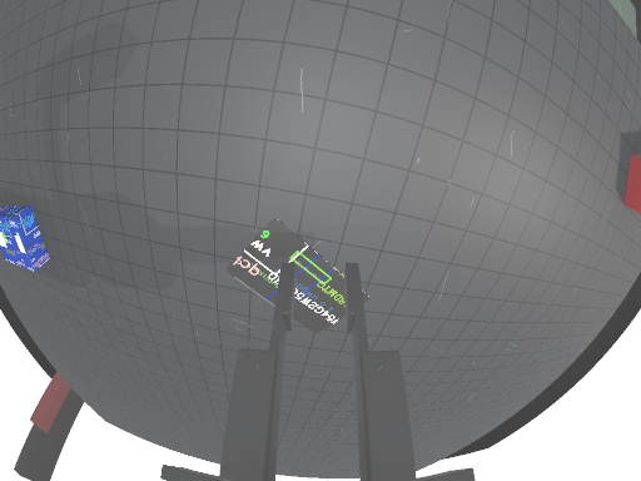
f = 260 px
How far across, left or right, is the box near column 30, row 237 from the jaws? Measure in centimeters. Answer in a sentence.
The arm's lateral step to align the jaws with the box near column 30, row 237 is 28.2 cm left.
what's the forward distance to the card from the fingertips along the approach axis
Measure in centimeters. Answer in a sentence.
The gripper's remaining advance to be level with the card is 1.8 cm.
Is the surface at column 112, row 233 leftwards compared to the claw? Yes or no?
Yes.
